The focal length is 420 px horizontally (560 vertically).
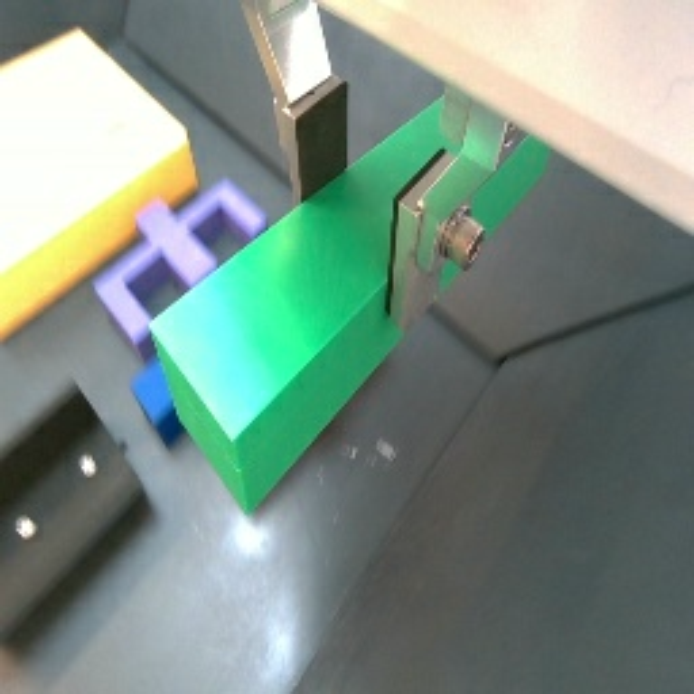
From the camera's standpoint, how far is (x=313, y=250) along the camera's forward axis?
0.132 m

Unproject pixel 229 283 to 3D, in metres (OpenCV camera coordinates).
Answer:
(-0.032, -0.014, 0.124)

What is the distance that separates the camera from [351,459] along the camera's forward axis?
0.356 metres

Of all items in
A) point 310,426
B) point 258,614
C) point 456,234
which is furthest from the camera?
point 258,614

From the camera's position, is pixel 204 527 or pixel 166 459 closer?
pixel 204 527

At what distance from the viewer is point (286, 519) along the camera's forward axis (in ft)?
1.093

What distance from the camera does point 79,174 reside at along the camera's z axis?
1.370 feet

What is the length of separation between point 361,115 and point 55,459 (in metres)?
0.370

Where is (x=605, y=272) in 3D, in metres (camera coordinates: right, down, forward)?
(0.220, -0.046, 0.346)

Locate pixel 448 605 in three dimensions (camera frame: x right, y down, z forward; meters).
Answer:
(0.066, 0.118, 0.255)

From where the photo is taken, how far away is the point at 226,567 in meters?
0.316

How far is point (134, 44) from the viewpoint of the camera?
618mm

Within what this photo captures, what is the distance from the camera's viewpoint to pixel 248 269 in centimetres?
12.7

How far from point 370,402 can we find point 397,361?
43 millimetres

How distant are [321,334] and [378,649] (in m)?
0.205

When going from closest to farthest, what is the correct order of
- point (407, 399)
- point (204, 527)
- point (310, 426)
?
point (310, 426)
point (204, 527)
point (407, 399)

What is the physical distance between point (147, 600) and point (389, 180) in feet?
0.937

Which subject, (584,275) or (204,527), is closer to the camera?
(204,527)

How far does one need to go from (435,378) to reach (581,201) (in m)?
0.165

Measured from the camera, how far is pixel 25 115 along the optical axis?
0.454m

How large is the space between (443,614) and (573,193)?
0.273 m

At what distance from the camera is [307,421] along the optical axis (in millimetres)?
126

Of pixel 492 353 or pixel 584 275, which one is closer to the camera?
pixel 584 275
